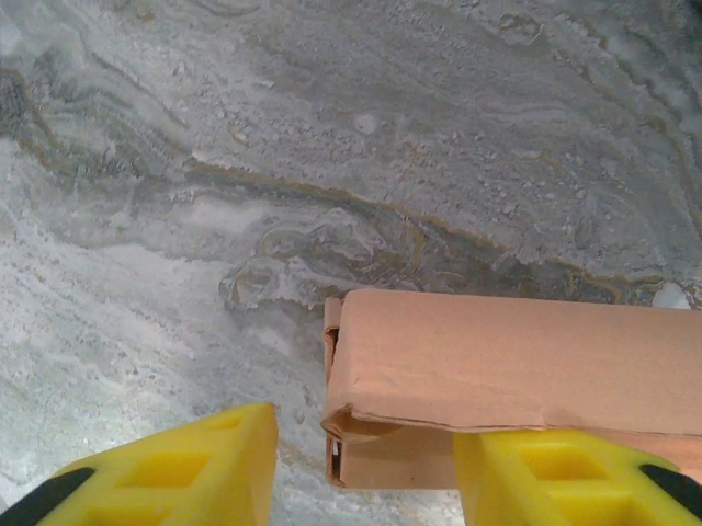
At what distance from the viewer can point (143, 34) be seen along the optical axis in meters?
0.209

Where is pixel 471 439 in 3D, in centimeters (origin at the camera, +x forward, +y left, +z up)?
(7.8, -2.1, -3.2)

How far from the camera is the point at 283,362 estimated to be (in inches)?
8.18

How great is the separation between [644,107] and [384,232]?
150 millimetres

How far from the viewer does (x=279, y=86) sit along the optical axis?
0.211m

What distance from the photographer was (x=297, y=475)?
20.6 centimetres

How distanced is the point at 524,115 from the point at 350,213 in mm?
102

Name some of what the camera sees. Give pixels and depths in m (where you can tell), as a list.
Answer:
- desk (329, 132): 0.212 m
- paper box (516, 351)

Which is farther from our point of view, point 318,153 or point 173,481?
point 318,153

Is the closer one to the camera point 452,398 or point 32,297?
point 452,398

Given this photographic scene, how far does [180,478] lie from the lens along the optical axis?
2.86 inches

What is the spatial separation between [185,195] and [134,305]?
2.29 inches

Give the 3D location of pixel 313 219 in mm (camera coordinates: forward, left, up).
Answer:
(210, 21, 21)

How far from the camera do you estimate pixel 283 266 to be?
0.209 meters

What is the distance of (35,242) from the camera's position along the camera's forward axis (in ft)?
0.669

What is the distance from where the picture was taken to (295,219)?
210mm
